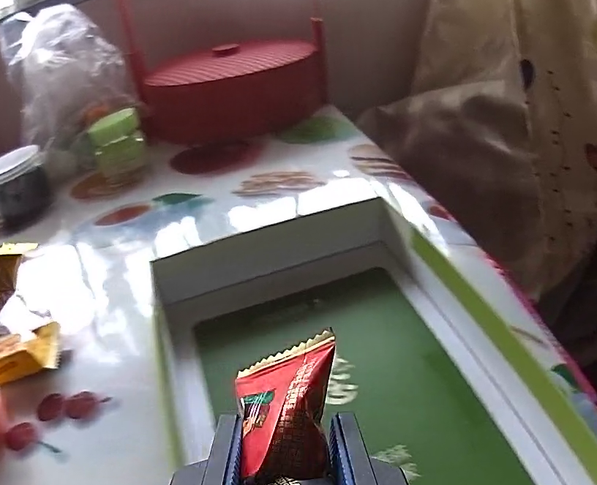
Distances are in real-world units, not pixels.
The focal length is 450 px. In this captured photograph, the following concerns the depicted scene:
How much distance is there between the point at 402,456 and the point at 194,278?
155 mm

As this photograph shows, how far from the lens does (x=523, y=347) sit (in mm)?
168

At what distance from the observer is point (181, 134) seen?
19.06 inches

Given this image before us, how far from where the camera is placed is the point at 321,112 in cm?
52.8

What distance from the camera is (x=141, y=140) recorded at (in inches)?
17.15

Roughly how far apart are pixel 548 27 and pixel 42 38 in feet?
2.08

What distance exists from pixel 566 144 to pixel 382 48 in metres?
0.34

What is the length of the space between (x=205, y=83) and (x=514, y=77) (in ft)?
1.40

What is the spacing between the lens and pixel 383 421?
0.613 ft

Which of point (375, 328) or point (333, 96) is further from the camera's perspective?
point (333, 96)

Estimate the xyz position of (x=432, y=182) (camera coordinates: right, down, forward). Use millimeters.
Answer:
(194, -91, 638)

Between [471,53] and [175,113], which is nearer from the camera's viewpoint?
[175,113]

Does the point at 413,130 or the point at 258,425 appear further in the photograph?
the point at 413,130

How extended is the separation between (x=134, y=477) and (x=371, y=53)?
70.3 cm

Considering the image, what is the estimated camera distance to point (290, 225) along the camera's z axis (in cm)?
26.5

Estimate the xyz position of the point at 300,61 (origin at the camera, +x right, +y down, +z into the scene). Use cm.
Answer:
(0.3, -20.3, 47.6)

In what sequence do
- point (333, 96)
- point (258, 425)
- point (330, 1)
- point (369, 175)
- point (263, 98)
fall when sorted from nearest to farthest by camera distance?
1. point (258, 425)
2. point (369, 175)
3. point (263, 98)
4. point (330, 1)
5. point (333, 96)

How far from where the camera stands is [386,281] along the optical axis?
0.26 m

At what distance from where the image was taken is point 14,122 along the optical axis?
0.59m

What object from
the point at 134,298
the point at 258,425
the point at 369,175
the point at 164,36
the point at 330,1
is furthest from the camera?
the point at 330,1

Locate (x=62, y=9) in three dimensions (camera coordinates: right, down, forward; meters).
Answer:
(-0.277, -0.295, 0.440)

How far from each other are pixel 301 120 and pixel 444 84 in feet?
1.01

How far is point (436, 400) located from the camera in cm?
19.2
